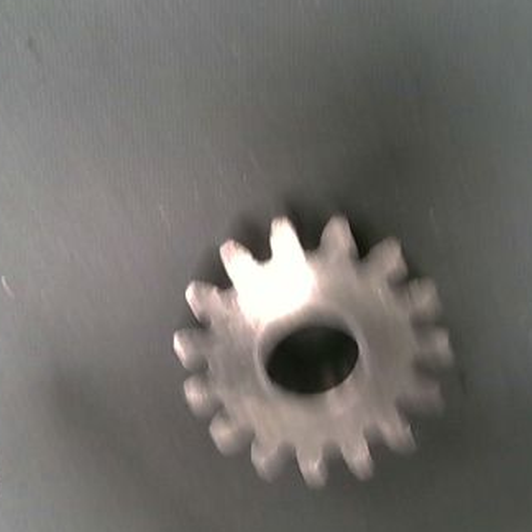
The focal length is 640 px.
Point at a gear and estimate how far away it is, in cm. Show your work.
Position in the image: (363, 299)
Endpoints: (282, 219), (337, 454)
Apparent size = sqrt((337 - 282)^2 + (454 - 219)^2) = 241 px
Real size ≈ 3.7 cm
Depth = focal length * real size / apparent size = 640 * 3.7 / 241 = 9.8 cm
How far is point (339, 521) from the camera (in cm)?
13.2
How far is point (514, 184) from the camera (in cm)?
10.9
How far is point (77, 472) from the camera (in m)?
0.13
